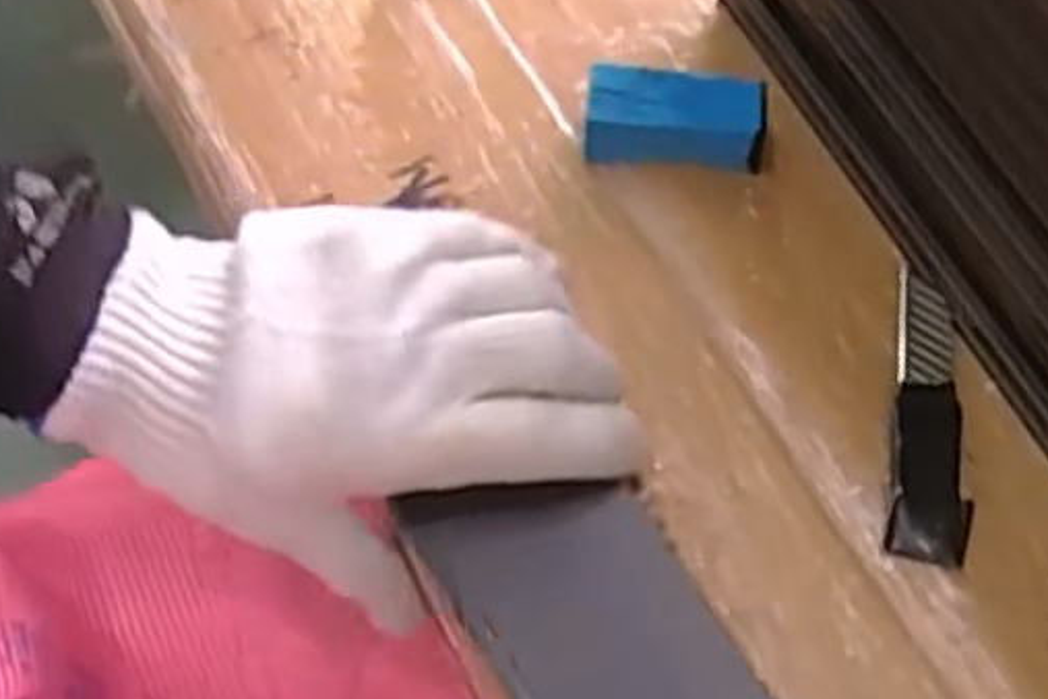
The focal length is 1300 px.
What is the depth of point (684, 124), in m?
0.450
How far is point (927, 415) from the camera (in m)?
0.426
